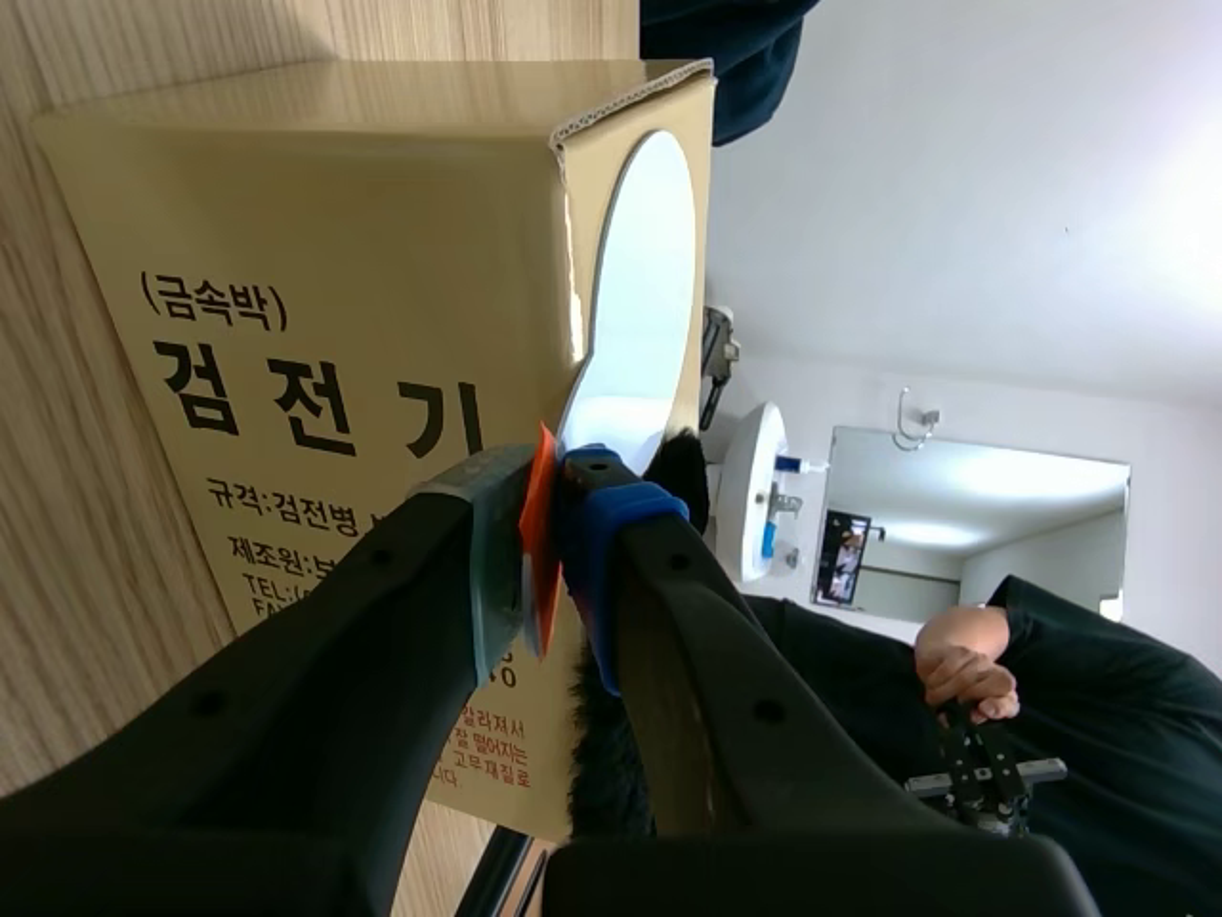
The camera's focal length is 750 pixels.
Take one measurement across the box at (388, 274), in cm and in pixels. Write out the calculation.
Actual size ≈ 13.8 cm
Edge pixels: (136, 376), (708, 147)
Size in pixels = sqrt((708 - 136)^2 + (376 - 147)^2) = 616 px
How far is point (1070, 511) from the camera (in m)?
2.524
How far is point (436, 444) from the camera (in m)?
0.138
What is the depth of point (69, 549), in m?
0.154
